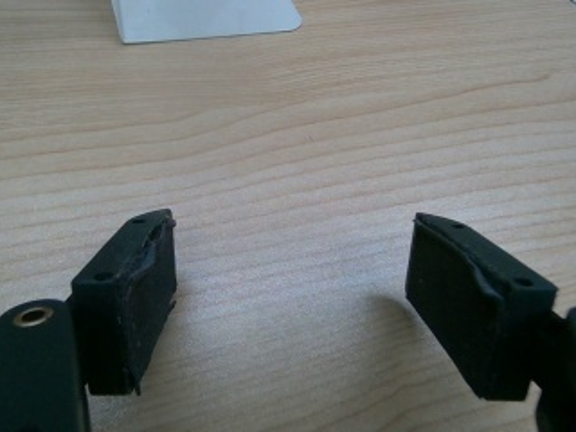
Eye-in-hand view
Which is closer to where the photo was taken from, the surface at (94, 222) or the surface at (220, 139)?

the surface at (94, 222)

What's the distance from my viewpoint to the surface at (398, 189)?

13.5 cm

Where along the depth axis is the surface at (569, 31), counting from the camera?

21.2 cm

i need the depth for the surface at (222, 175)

12.9 cm

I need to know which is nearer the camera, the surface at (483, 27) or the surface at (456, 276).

the surface at (456, 276)

